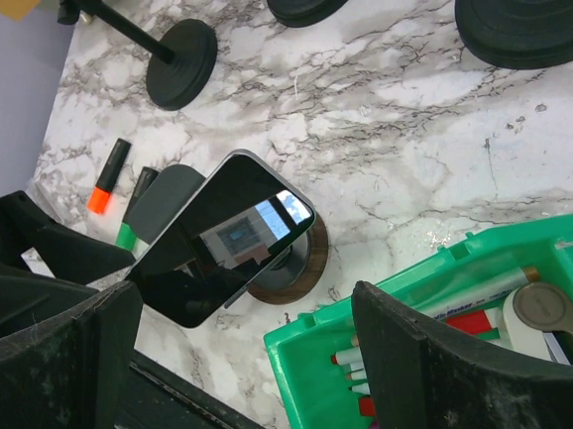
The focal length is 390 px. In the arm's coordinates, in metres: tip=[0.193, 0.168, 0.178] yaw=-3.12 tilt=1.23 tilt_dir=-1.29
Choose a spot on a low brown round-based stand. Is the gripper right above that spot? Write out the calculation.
Low brown round-based stand: at (298, 269)
Where the gripper would land: (342, 308)
Offset right in the picture ≈ -0.067 m
Offset up in the picture ≈ 0.041 m
Picture right, in the arm's axes = (cos(yaw), sin(yaw)) = (cos(-3.12), sin(-3.12)) = (-1.000, -0.022)
Picture up, in the arm's axes = (-sin(yaw), cos(yaw)) = (0.022, -1.000)
Move = offset right * picture right + offset up * picture up = -0.067 * (-1.000, -0.022) + 0.041 * (0.022, -1.000) = (0.068, -0.040) m
New position = tip + move = (0.193, 0.168) + (0.068, -0.040) = (0.261, 0.128) m
Distance to move = sqrt(0.068^2 + (-0.040)^2) = 0.079 m
Lined up (within 0.02 m)? 0.079 >= 0.02, so no
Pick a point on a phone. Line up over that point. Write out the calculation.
Phone: at (246, 215)
Where the gripper would land: (342, 308)
Offset right in the picture ≈ -0.057 m
Offset up in the picture ≈ 0.063 m
Picture right, in the arm's axes = (cos(yaw), sin(yaw)) = (cos(-3.12), sin(-3.12)) = (-1.000, -0.022)
Picture up, in the arm's axes = (-sin(yaw), cos(yaw)) = (0.022, -1.000)
Move = offset right * picture right + offset up * picture up = -0.057 * (-1.000, -0.022) + 0.063 * (0.022, -1.000) = (0.058, -0.062) m
New position = tip + move = (0.193, 0.168) + (0.058, -0.062) = (0.251, 0.106) m
Distance to move = sqrt(0.058^2 + (-0.062)^2) = 0.085 m
Lined up already (within 0.02 m)? 0.085 >= 0.02, so no
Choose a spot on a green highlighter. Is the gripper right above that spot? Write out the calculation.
Green highlighter: at (122, 238)
Where the gripper would land: (342, 308)
Offset right in the picture ≈ -0.306 m
Offset up in the picture ≈ 0.111 m
Picture right, in the arm's axes = (cos(yaw), sin(yaw)) = (cos(-3.12), sin(-3.12)) = (-1.000, -0.022)
Picture up, in the arm's axes = (-sin(yaw), cos(yaw)) = (0.022, -1.000)
Move = offset right * picture right + offset up * picture up = -0.306 * (-1.000, -0.022) + 0.111 * (0.022, -1.000) = (0.308, -0.104) m
New position = tip + move = (0.193, 0.168) + (0.308, -0.104) = (0.501, 0.064) m
Distance to move = sqrt(0.308^2 + (-0.104)^2) = 0.325 m
Lined up (within 0.02 m)? 0.325 >= 0.02, so no
